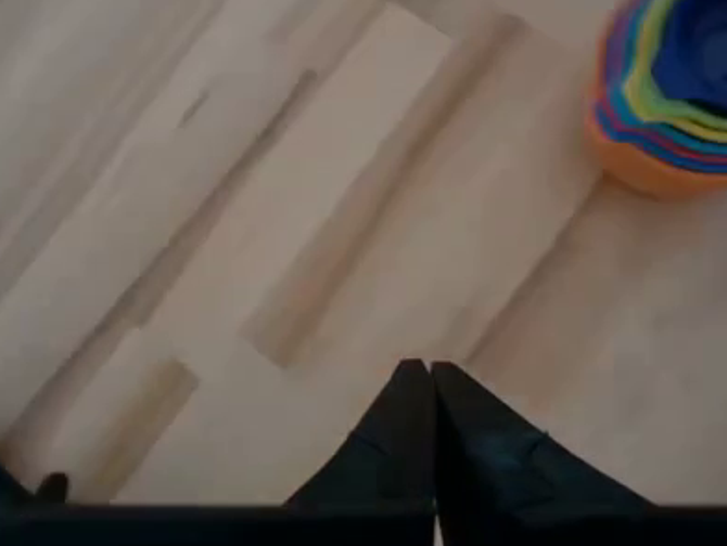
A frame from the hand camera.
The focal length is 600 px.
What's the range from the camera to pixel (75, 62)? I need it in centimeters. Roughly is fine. 32 cm.
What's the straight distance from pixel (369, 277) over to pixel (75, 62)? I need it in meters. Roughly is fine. 0.20 m.
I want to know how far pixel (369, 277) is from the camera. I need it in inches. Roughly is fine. 11 in.
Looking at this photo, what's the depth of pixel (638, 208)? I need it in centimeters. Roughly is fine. 27 cm.
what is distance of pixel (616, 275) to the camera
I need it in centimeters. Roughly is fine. 27 cm.
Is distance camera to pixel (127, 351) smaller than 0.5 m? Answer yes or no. Yes.
